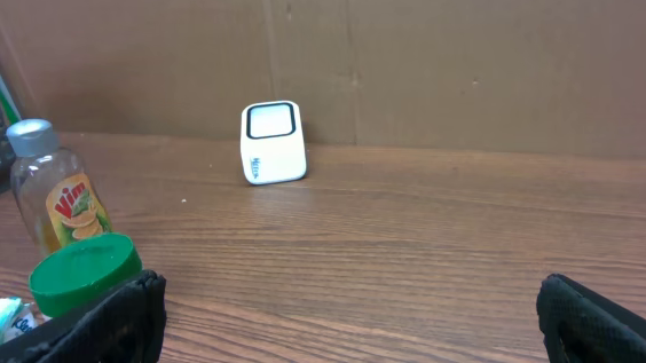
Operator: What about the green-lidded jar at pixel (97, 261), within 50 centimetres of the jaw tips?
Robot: Yes.
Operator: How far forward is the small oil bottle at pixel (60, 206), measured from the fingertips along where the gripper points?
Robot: Looks like 21.1 centimetres.
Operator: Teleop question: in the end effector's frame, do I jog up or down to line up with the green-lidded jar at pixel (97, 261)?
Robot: The gripper should go down.
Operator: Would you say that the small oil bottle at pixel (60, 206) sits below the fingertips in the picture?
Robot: No.
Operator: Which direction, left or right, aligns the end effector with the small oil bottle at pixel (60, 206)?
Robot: I'm going with left.
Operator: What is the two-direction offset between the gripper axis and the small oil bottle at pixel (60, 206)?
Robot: It's 27.5 centimetres to the left and 11.0 centimetres down.
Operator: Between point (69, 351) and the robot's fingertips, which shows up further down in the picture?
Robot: In the picture, point (69, 351) appears further down.
